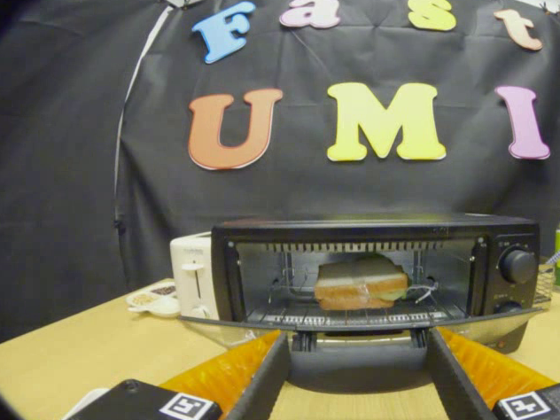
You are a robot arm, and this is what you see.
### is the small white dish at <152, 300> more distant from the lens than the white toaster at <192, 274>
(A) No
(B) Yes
(B)

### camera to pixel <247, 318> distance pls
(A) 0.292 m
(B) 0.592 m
(A)

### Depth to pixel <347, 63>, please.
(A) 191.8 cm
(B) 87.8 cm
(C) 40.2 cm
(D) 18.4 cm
(B)

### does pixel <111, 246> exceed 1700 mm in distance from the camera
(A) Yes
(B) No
(B)

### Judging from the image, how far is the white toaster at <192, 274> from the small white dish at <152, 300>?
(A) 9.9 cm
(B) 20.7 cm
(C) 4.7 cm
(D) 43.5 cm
(B)

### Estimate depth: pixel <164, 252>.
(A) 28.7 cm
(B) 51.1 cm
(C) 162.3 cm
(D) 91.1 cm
(D)

